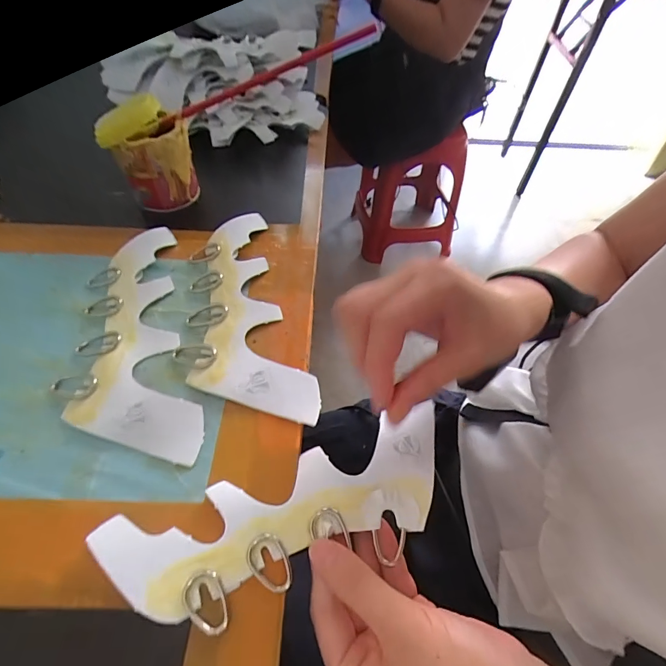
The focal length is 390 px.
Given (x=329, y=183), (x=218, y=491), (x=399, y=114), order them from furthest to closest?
(x=329, y=183) → (x=399, y=114) → (x=218, y=491)

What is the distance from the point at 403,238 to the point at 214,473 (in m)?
1.27

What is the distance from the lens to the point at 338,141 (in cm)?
105.6

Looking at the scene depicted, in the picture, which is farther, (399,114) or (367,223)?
(367,223)

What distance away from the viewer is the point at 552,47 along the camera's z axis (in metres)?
1.69

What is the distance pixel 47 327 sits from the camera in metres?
0.30

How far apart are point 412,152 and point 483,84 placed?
28.4 cm

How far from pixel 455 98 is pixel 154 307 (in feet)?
3.55

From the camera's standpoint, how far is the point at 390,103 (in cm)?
92.2

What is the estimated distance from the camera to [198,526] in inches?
8.62

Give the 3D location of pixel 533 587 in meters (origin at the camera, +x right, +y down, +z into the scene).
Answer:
(0.147, 0.186, 0.284)

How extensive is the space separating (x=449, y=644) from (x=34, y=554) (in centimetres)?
21.6

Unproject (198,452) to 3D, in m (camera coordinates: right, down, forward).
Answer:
(-0.085, 0.076, 0.245)

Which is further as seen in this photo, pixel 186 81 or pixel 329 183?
pixel 329 183

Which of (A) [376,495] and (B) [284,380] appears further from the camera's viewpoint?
(B) [284,380]

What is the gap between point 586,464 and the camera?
0.872ft

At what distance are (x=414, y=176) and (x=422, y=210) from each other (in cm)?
19.9

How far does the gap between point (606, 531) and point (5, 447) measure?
37.5cm

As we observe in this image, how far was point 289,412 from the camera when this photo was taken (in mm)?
261

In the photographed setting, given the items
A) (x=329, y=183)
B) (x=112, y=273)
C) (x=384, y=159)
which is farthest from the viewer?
(x=329, y=183)

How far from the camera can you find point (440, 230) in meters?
1.40

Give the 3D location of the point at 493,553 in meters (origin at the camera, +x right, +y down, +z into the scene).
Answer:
(0.133, 0.183, 0.323)

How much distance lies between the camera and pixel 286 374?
27.7 centimetres
